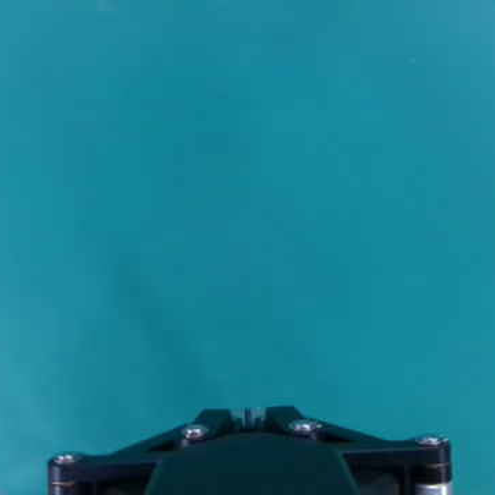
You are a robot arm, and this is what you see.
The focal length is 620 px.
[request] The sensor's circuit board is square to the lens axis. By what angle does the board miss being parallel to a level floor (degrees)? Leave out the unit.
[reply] 4
